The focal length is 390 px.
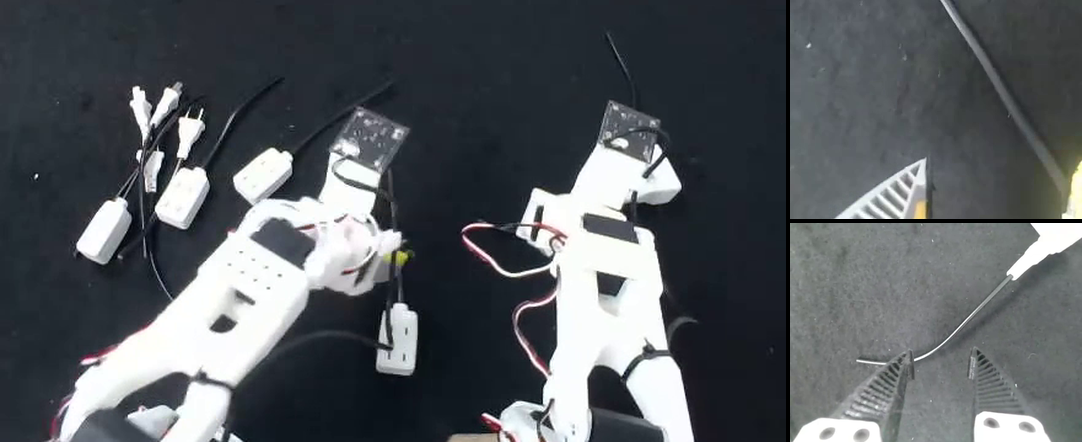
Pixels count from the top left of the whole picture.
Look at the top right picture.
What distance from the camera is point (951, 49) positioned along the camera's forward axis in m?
0.17

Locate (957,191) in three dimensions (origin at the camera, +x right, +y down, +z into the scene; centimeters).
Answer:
(0.9, 3.6, 17.0)

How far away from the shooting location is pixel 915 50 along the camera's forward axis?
0.18 m

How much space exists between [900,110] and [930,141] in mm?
19

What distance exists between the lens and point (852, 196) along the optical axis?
0.17 meters

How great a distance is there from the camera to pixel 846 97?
176mm

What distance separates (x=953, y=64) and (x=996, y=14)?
30 mm

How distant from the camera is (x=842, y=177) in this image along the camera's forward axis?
173 millimetres

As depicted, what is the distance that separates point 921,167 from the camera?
4.80 inches

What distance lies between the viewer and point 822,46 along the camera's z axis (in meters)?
0.18

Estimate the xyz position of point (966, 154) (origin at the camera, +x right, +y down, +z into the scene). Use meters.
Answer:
(0.013, 0.020, 0.171)

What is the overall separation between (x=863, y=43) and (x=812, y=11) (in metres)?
0.03

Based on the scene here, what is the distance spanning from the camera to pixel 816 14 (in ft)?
0.59

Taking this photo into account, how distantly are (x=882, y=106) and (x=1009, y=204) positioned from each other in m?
0.07

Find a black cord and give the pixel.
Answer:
[988,67]
